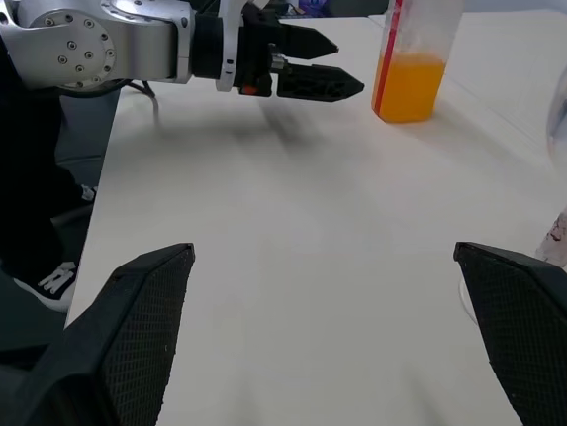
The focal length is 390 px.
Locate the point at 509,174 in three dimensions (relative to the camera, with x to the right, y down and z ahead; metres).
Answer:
(0.189, -0.032, 0.322)

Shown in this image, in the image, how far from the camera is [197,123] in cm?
37.0

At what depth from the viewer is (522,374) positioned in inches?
2.92

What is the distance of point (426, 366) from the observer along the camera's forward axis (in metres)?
0.193

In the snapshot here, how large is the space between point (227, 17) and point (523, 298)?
290 mm

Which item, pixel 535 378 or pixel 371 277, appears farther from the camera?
pixel 371 277

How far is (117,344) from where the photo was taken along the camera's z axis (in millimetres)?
60

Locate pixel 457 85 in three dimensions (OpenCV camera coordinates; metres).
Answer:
(0.202, -0.148, 0.448)

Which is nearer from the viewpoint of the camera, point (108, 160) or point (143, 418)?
point (143, 418)

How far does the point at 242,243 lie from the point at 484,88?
359 mm

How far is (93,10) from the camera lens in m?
0.281

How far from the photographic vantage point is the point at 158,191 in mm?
298

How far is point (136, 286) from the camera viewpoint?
0.232 ft

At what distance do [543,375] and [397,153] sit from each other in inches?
11.44

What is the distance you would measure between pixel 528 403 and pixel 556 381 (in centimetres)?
1.1

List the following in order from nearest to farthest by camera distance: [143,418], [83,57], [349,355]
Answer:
[143,418], [349,355], [83,57]

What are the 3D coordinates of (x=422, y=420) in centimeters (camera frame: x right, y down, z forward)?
(6.3, 9.5, 17.4)

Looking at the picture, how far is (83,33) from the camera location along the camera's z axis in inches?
11.03

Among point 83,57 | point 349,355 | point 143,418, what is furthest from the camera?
point 83,57

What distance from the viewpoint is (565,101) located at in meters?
0.145

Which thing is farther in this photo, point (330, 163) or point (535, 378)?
point (330, 163)

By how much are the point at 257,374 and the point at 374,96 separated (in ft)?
0.966

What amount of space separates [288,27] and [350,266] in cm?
21.5
